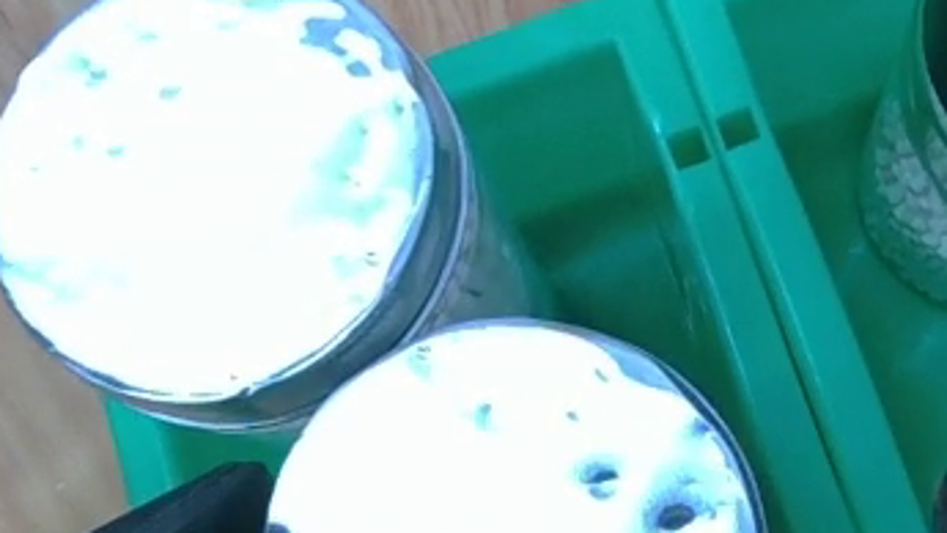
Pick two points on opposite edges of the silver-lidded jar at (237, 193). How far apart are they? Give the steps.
Real span ≈ 5.6 cm
Edges: (12, 306), (439, 93)
Apparent span = √((439 − 12)² + (306 − 93)²) = 477 px
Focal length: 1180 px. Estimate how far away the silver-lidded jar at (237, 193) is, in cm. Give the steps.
Depth = focal length × real span / apparent span = 1180 × 5.6 / 477 = 13.9 cm
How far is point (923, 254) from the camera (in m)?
0.255
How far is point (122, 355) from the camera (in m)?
0.136
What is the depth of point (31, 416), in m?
0.296
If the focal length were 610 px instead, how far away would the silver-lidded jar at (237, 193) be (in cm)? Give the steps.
Depth = focal length × real span / apparent span = 610 × 5.6 / 477 = 7.2 cm
